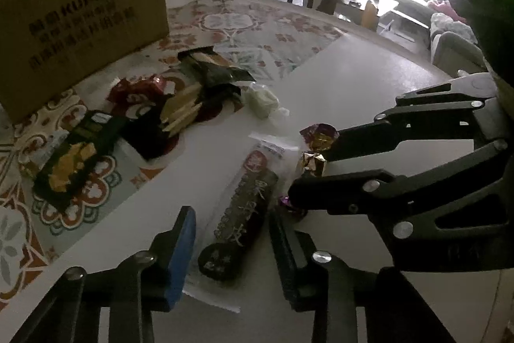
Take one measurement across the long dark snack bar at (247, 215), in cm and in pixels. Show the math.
Real size ≈ 1.9 cm
Endpoints: (227, 206), (262, 223)
Apparent size = √((262 − 227)² + (223 − 206)²) = 39 px
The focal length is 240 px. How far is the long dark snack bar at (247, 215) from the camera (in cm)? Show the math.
Distance = focal length × real size ÷ apparent size = 240 × 1.9 ÷ 39 = 11.7 cm
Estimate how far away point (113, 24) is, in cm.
21.6
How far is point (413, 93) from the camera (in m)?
0.12
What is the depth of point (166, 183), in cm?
14.3
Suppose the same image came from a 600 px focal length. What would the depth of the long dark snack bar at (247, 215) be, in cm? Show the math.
Distance = focal length × real size ÷ apparent size = 600 × 1.9 ÷ 39 = 29.2 cm
